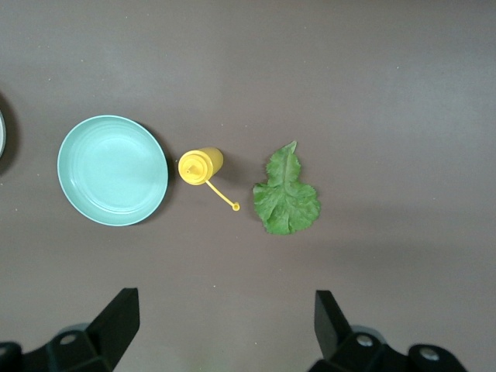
Operator: In the image, which direction should the green lettuce leaf be nudged to increase its distance from the yellow bottle @ x=198, y=164, right or left?
Robot: right
Operator: If a crop mistakenly cut the mint green plate @ x=111, y=164 out of the photo, which half was kept, left or right?
Robot: right
Operator: If the yellow bottle @ x=198, y=164 were shoved sideways into the green lettuce leaf, which side of the yellow bottle @ x=198, y=164 would take the hit, right or left, as the camera sees it?
Robot: right
